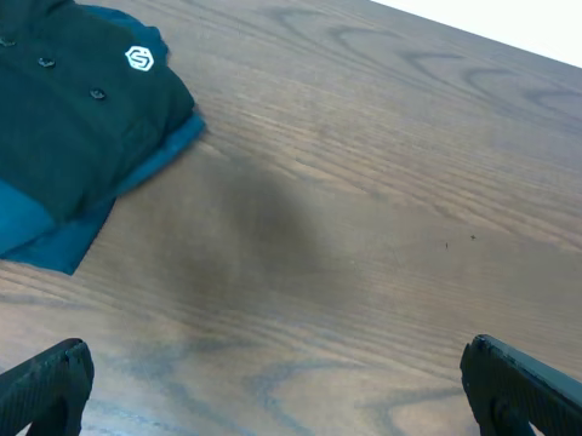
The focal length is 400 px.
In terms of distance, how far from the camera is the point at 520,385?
0.075 m

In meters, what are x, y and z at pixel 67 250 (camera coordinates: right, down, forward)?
(-0.190, 0.027, 0.327)

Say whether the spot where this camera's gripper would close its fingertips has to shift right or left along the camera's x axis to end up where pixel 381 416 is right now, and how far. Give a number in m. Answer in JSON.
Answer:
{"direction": "right", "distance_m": 0.083}

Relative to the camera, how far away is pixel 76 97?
29.3cm

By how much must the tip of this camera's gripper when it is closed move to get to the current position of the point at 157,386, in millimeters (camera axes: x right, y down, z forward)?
(-106, 105, 223)

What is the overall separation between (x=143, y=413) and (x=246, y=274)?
143 millimetres

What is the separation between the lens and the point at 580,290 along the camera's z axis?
456 millimetres

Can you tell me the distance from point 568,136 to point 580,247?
17.7 centimetres

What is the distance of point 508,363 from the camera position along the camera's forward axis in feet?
0.258

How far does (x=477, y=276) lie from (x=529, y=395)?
0.394 meters

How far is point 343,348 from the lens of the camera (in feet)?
1.201

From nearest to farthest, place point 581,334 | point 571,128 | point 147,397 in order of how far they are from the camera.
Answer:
1. point 147,397
2. point 581,334
3. point 571,128

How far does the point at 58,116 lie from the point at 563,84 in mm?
688

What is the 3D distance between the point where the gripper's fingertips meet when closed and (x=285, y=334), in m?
0.274

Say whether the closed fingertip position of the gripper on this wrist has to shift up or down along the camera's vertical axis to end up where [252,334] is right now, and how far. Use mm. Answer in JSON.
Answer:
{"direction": "down", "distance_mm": 71}

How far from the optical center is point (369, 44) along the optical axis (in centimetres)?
55.2

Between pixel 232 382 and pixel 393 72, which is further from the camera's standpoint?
pixel 393 72

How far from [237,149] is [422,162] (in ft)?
0.736

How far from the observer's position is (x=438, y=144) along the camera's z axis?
50.1 cm

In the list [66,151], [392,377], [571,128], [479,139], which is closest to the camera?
[66,151]

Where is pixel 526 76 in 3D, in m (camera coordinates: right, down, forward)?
(0.355, -0.213, 0.600)

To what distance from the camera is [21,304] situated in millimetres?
319

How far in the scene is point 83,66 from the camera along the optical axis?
304 millimetres

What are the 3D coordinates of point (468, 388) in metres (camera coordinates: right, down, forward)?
(0.043, 0.041, 0.095)

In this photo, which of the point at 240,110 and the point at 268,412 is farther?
the point at 240,110

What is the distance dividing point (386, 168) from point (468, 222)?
0.113 metres

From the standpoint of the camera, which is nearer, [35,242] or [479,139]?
[35,242]
